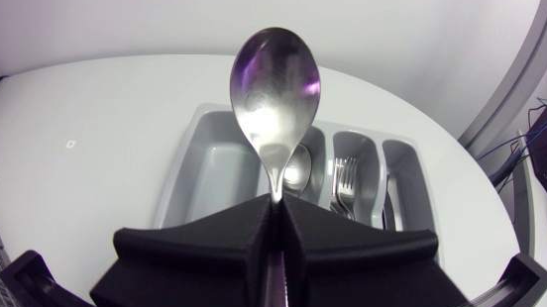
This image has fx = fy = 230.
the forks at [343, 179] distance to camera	26 centimetres
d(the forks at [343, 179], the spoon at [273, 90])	19 centimetres
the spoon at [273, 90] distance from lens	10 centimetres
